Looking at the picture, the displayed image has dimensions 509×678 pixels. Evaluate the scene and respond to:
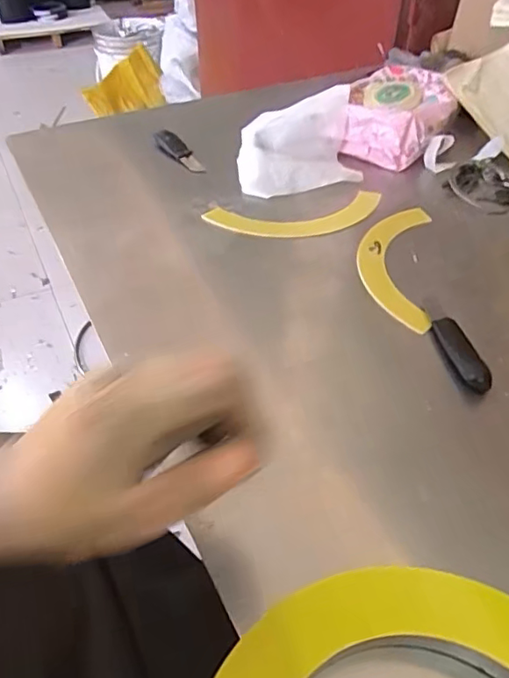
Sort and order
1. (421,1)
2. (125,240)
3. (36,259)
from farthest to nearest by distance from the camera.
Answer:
1. (36,259)
2. (421,1)
3. (125,240)

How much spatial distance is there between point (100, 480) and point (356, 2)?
139.4 cm

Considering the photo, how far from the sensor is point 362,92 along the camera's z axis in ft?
2.362

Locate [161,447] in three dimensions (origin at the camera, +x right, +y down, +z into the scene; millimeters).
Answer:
(-41, 47, 232)

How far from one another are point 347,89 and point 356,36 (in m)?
0.909

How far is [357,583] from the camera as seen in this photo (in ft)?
0.914

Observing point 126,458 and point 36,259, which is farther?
point 36,259

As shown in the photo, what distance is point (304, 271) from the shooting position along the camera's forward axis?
1.724 feet

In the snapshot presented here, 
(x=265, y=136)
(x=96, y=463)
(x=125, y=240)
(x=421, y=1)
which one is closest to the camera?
(x=96, y=463)

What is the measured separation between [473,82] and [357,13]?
77.9cm

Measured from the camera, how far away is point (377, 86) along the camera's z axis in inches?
29.31

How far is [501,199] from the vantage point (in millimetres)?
636

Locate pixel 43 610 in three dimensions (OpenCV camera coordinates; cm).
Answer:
(-15.1, 19.4, 37.4)

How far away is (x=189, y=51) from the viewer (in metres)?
2.306

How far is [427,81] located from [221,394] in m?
0.687

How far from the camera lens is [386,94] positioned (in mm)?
706

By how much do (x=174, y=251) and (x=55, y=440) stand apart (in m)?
0.337

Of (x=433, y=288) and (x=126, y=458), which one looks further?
(x=433, y=288)

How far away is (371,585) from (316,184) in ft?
1.552

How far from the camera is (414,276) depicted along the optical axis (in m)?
0.522

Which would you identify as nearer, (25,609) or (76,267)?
(25,609)

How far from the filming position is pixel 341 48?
5.042ft

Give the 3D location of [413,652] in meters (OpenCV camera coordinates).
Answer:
(0.082, 0.163, 0.281)
